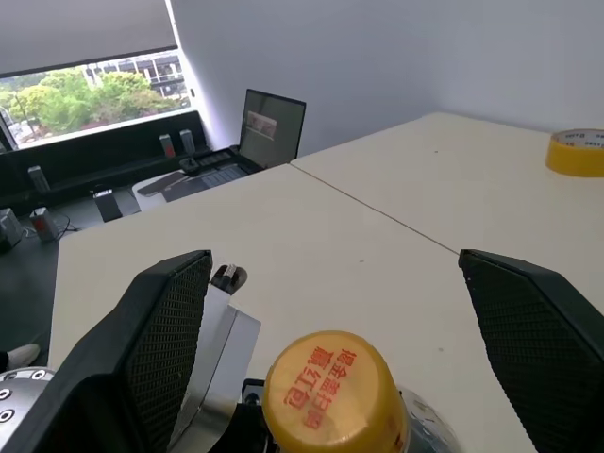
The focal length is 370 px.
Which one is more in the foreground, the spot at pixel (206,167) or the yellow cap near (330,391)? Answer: The yellow cap near (330,391)
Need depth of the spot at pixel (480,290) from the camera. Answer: 9.3 centimetres
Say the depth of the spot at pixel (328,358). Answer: 9.2 centimetres
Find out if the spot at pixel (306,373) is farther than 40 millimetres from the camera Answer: Yes
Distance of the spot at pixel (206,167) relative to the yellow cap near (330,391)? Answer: 92.4 centimetres
